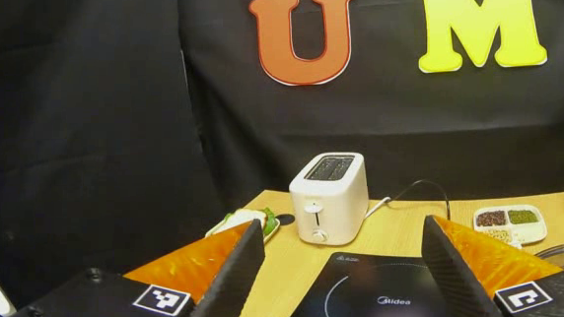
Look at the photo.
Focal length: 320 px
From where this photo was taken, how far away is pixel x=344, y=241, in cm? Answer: 61.3
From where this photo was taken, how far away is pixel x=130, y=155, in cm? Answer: 83.3
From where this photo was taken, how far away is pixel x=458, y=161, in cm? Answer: 72.6
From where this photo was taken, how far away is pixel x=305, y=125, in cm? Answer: 85.9
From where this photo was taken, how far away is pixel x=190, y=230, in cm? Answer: 100.6
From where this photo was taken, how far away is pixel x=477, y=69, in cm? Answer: 62.3
